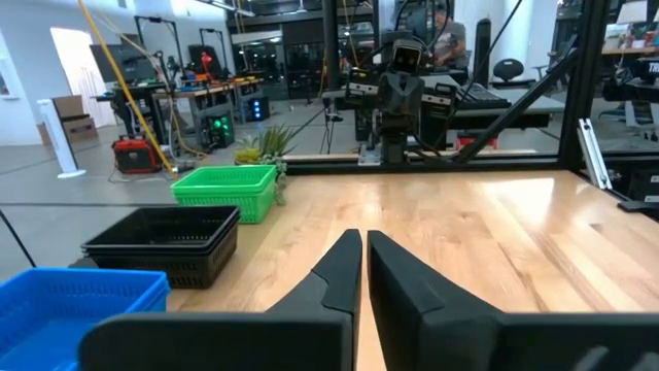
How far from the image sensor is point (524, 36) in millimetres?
4133

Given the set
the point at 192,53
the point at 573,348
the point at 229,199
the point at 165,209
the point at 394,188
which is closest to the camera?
the point at 573,348

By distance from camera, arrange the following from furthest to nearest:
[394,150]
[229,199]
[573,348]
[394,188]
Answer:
[394,150] → [394,188] → [229,199] → [573,348]

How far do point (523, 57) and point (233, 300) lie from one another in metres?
4.96

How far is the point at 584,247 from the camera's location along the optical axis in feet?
1.38

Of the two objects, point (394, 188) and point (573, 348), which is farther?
point (394, 188)

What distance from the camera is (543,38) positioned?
4.08 m

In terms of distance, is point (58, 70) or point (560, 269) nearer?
point (560, 269)

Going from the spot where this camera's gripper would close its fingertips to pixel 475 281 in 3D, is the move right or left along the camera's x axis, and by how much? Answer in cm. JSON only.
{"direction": "right", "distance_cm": 15.0}

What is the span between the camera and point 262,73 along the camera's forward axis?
4731 mm

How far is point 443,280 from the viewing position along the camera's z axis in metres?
0.07

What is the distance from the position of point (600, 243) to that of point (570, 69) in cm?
40.4

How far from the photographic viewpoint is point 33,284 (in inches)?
12.55

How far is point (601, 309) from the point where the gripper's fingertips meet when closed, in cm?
34.0

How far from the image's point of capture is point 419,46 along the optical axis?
1.806 feet

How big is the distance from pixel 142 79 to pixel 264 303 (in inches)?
162.80

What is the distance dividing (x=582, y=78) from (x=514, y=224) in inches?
14.74

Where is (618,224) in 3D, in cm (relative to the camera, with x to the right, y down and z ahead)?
(40.8, 5.0, 47.0)

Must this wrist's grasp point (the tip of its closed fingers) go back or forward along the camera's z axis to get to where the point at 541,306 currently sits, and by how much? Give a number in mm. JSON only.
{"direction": "forward", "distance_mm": 219}

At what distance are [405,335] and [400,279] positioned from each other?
0.036 ft

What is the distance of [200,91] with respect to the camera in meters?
3.85

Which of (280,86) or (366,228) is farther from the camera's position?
(280,86)

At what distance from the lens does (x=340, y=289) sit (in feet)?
0.22

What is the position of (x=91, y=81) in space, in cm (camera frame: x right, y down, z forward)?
(-341.8, -151.4, 467.5)

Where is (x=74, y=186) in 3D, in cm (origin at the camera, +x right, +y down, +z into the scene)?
(-264.1, -2.9, 338.2)

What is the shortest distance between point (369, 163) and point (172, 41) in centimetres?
480.8

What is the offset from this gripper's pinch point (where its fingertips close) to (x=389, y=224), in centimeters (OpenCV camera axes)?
(7.9, 3.6, 41.1)
